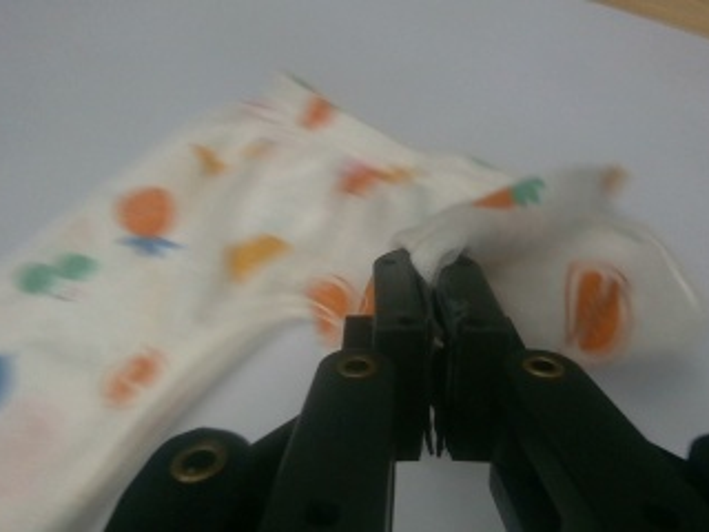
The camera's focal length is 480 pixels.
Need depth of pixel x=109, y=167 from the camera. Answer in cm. 26.1 centimeters.
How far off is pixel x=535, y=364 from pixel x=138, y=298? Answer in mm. Best guess: 181 millimeters.
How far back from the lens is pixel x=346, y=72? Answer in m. The camera is 0.276 meters from pixel x=346, y=72.
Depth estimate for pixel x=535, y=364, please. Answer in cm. Somewhere near 7.2 centimeters.
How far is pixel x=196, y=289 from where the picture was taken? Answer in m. It's 0.204 meters away.
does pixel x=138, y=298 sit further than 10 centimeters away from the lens yes
